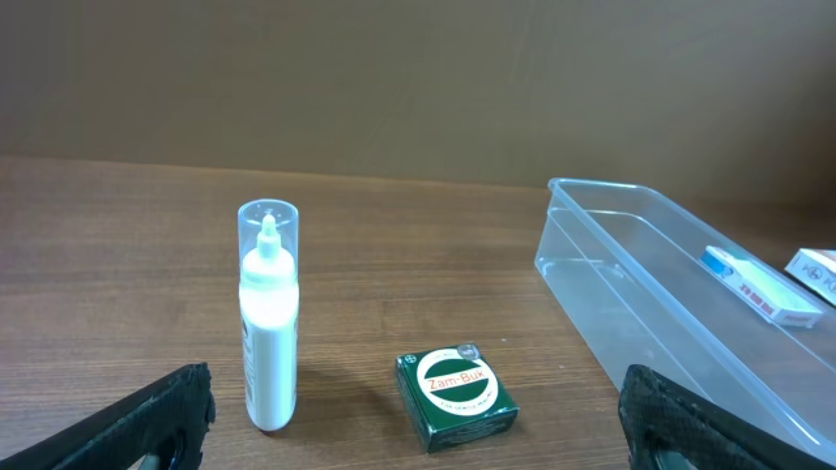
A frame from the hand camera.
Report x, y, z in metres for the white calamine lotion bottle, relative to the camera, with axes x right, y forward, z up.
(-0.075, 0.212, 0.010)
